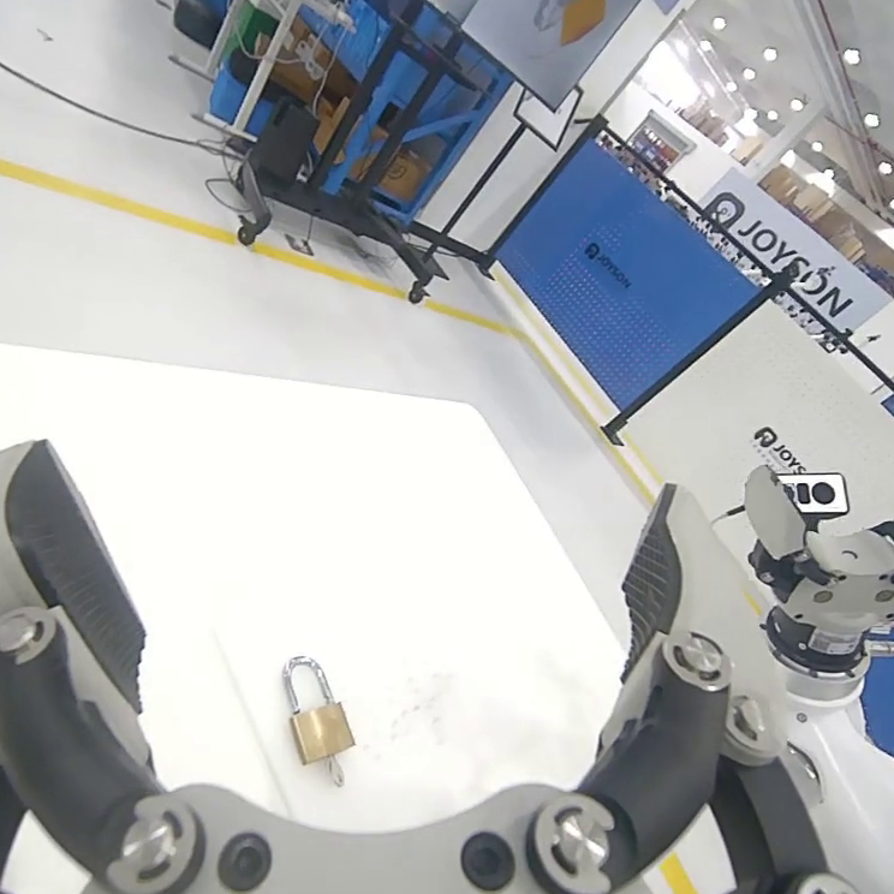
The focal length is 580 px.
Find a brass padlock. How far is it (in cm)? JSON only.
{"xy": [320, 731], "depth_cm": 41.2}
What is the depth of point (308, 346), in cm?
202.7
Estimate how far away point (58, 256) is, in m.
1.570
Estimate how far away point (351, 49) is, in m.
2.670
